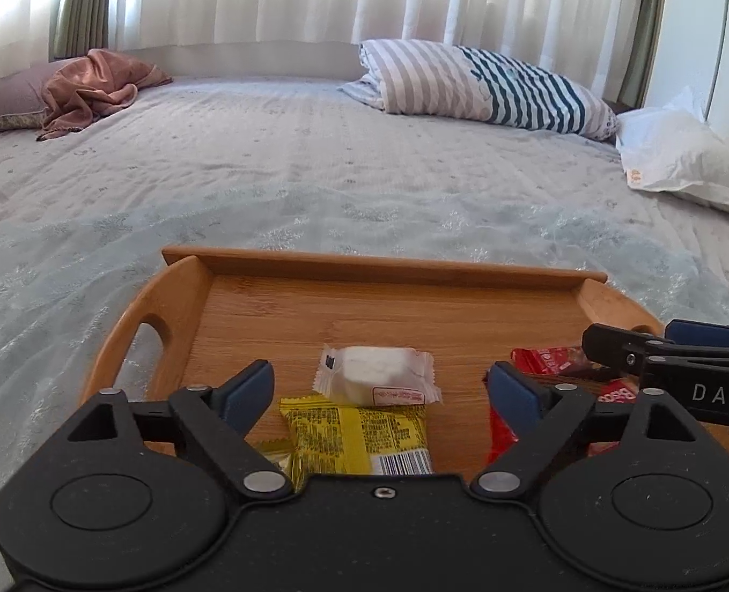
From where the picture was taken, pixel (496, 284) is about 0.309 metres away.
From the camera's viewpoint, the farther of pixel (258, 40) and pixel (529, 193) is pixel (258, 40).
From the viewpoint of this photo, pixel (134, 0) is 0.994 metres away.
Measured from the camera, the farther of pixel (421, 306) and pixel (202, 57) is pixel (202, 57).
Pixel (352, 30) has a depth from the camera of 1.221 metres.
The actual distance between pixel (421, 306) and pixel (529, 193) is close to 0.387 metres.
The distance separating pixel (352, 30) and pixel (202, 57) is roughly 0.570 metres.
